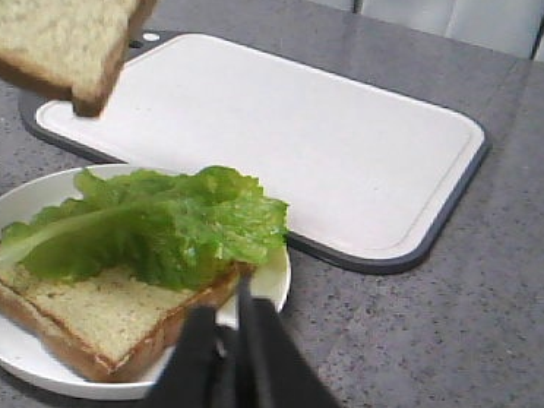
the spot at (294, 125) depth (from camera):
0.571 metres
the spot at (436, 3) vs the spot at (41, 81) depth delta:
0.509 metres
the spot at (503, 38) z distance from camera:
0.764 metres
